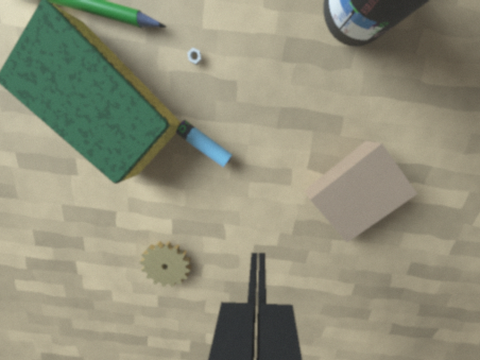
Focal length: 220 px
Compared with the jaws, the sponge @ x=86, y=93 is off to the left.
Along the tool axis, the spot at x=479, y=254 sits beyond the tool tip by 3.3 in.
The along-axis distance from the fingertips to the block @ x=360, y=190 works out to 2.1 in.
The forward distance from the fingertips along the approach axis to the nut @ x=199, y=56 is 3.0 in.
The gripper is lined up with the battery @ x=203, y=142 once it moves 1.9 in left and 2.9 in up.
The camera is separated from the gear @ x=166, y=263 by 9.4 in.
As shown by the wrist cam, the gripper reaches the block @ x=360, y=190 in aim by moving up.
